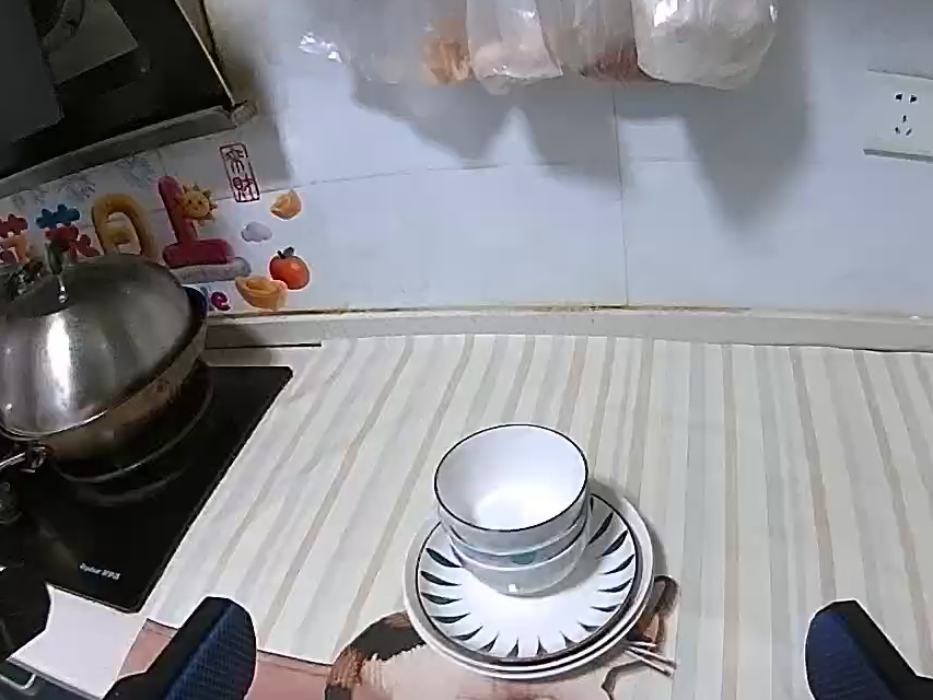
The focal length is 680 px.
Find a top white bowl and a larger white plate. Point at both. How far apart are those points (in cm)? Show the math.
Top white bowl: pixel (511, 486), depth ≈ 52.2 cm
Larger white plate: pixel (554, 633), depth ≈ 49.5 cm
Difference across the image ≈ 11.5 cm
Depth difference = 52.2 - 49.5 = 2.7 cm
Straight-line distance = sqrt(difference across the image^2 + depth difference^2) = sqrt(11.5^2 + 2.7^2) = 11.8 cm
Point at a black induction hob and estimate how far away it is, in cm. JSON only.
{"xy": [109, 555], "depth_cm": 61.8}
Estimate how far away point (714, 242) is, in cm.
72.0
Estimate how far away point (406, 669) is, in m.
0.507
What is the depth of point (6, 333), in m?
0.581
